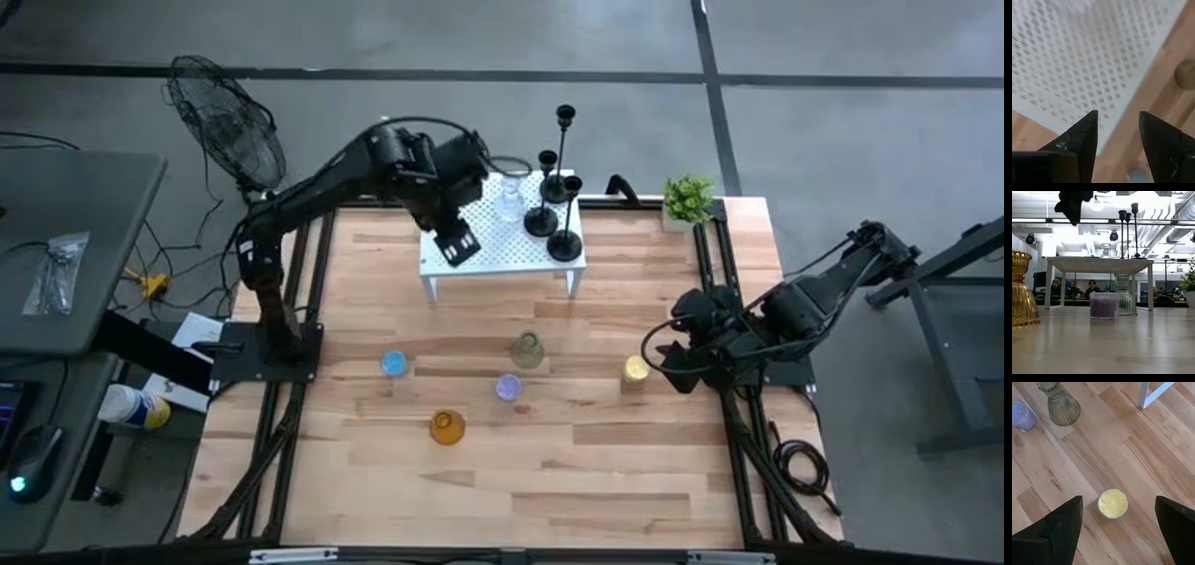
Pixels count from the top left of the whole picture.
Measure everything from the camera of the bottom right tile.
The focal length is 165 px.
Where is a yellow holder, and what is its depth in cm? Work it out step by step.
Location: (1113, 503)
Opposite edges: (1097, 503), (1128, 503)
Span in the image = 1128 − 1097 = 31 px
True span ≈ 5.1 cm
Distance = focal length × true span ÷ span in the image = 165 × 5.1 ÷ 31 = 27.1 cm
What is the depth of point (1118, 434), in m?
0.34
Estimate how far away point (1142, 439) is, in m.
0.33
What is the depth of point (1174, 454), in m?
0.32
